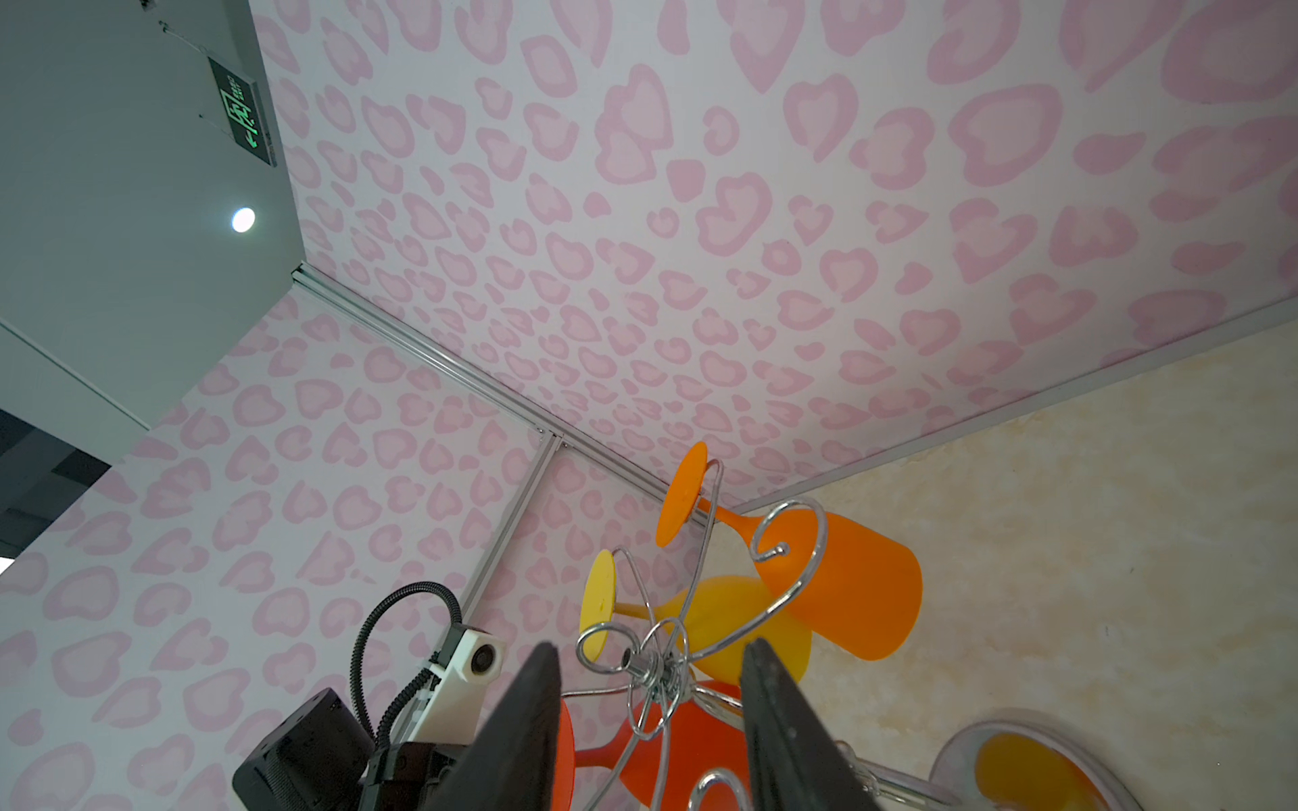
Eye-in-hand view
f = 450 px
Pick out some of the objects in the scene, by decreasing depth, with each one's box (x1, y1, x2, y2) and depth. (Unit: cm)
- green exit sign: [209, 57, 274, 166], 162.1 cm
- orange plastic wine glass: [656, 443, 923, 660], 29.5 cm

